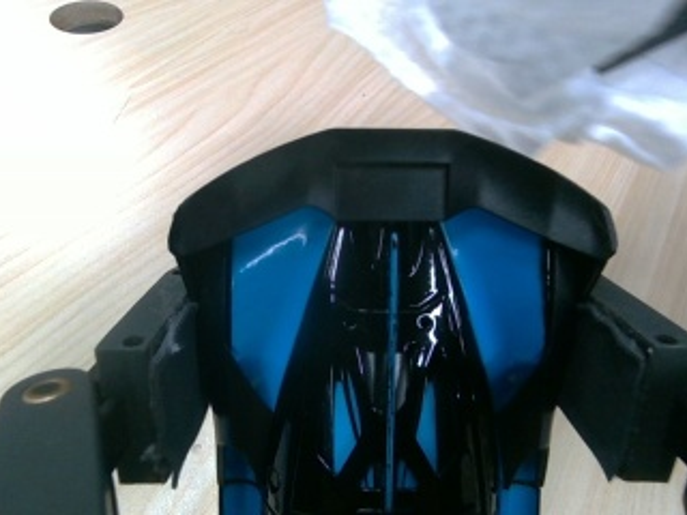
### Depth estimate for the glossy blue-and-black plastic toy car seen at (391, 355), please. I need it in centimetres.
7.6 centimetres

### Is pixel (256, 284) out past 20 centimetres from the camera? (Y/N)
N

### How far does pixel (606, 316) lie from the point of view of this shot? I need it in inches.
2.9 inches

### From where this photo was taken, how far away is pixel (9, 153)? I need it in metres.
0.244 metres

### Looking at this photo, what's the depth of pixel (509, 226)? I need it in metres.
0.073 metres

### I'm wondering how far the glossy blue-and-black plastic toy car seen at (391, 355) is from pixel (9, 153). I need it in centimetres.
26.1 centimetres

